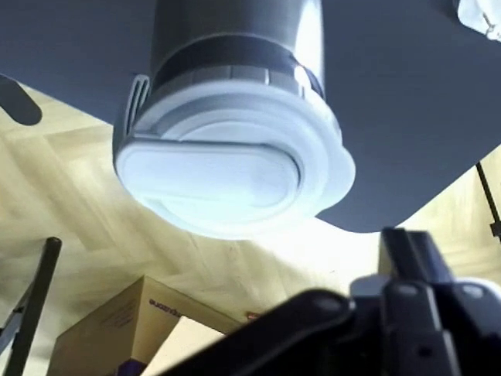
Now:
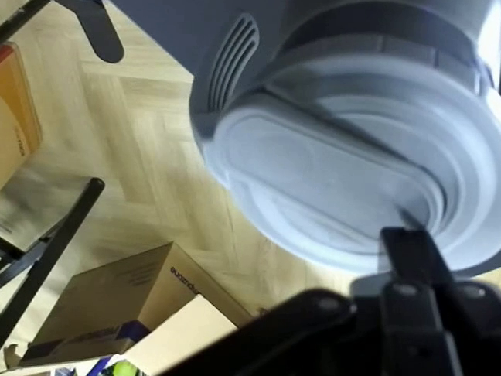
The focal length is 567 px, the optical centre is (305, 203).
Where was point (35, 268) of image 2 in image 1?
[18, 341]
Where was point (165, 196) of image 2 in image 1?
[124, 235]
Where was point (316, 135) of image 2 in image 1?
[188, 156]
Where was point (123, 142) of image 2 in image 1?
[67, 196]
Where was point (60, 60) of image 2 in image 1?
out of view
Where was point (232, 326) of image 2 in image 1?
[221, 335]
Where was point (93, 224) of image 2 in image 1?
[62, 282]
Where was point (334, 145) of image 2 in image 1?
[202, 159]
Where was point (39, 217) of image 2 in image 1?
[7, 291]
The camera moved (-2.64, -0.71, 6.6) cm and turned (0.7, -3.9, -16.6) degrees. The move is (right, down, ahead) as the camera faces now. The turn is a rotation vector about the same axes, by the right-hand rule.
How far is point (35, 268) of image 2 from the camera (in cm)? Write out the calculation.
In image 1: (18, 341)
Lens distortion: small
Without the rotation = (18, 341) rotated by (-0.7, 3.9, 16.6) degrees = (37, 264)
Shift in y = 264 - 268 = -4 px, too small to triangulate
Depth by eye ~ 146.3 cm
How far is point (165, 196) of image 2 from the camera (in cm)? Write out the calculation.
In image 1: (124, 235)
Lens distortion: small
Without the rotation = (124, 235) rotated by (-0.7, 3.9, 16.6) degrees = (163, 195)
Shift in x = 163 - 165 = -2 px, too small to triangulate
Depth by eye ~ 168.3 cm
